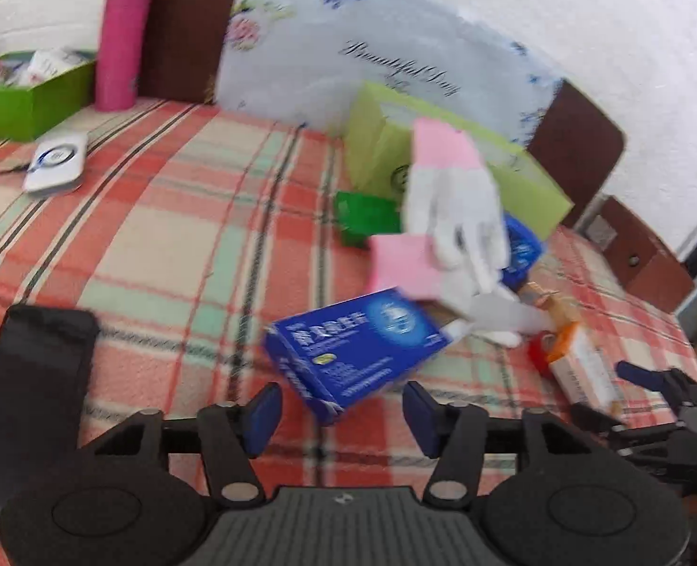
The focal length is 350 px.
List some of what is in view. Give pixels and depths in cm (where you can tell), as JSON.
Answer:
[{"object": "cable", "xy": [56, 165]}, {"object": "blue carton", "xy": [353, 347], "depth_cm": 18.5}]

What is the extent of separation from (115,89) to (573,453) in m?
0.55

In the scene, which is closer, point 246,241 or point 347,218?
point 246,241

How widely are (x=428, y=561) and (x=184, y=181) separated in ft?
1.07

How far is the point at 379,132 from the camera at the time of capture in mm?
323

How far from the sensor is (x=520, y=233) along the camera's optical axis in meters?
0.32

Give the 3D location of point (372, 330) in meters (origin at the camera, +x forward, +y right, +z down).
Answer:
(0.200, 0.014, 0.027)

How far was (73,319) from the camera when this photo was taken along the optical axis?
0.16 meters

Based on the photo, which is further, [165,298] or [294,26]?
[294,26]

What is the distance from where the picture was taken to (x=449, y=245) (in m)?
0.28

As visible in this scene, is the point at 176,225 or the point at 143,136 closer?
the point at 176,225

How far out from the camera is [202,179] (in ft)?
0.98

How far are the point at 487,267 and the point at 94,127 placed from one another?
462 millimetres

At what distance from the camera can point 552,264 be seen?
44.6 centimetres

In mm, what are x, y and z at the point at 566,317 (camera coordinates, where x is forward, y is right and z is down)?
(316, 228, 33)

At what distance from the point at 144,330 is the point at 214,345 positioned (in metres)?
0.04

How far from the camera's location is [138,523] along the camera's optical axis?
1.68 inches

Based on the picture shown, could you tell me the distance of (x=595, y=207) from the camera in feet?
1.95
